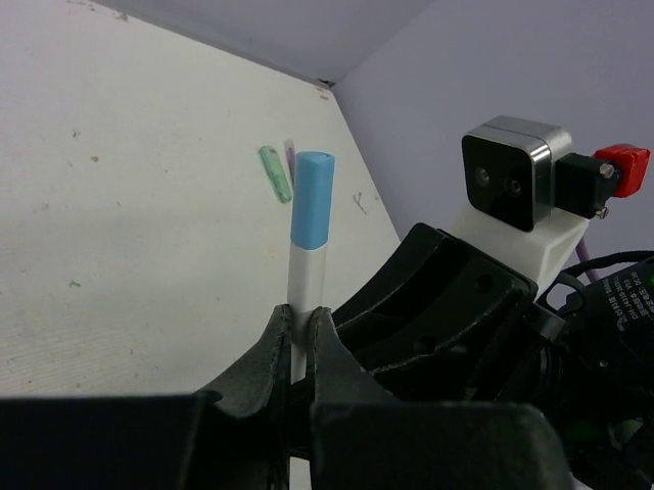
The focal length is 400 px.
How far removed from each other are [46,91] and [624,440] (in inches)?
19.98

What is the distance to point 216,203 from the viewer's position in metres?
0.456

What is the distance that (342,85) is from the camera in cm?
88.4

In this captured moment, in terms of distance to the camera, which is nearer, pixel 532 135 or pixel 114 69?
pixel 532 135

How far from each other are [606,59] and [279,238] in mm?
578

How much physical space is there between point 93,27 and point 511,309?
0.504m

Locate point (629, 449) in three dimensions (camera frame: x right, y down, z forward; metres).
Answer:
(0.162, 0.110, 0.215)

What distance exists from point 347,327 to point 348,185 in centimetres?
56.6

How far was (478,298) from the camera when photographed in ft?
0.507

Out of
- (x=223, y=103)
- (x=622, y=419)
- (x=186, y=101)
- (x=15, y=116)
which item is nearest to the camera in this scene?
(x=622, y=419)

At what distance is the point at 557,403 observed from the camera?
0.709 feet

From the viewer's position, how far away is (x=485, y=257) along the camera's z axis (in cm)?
18.0

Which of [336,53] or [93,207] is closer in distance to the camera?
[93,207]

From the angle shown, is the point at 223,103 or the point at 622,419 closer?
the point at 622,419

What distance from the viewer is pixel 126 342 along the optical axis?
1.048 ft

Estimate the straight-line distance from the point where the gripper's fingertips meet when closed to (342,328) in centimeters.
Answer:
2.7

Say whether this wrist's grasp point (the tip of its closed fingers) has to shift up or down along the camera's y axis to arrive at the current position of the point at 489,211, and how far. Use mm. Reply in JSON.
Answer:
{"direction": "up", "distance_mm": 42}

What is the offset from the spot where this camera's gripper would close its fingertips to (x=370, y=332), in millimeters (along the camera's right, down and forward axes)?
(24, 12, 25)

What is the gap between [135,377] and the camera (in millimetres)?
314

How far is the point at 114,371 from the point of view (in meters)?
0.304

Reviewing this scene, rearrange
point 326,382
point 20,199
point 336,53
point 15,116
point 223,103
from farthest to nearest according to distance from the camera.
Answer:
point 336,53
point 223,103
point 15,116
point 20,199
point 326,382

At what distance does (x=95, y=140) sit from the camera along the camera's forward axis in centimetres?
37.4

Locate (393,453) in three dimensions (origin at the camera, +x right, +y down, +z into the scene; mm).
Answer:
(5, 16, 31)

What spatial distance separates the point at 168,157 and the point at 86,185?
10.1 centimetres

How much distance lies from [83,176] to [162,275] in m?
0.111

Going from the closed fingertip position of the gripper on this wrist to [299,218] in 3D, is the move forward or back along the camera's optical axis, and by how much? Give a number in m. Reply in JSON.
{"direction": "back", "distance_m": 0.023}

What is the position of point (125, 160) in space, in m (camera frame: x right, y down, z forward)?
(-0.205, -0.086, 0.389)
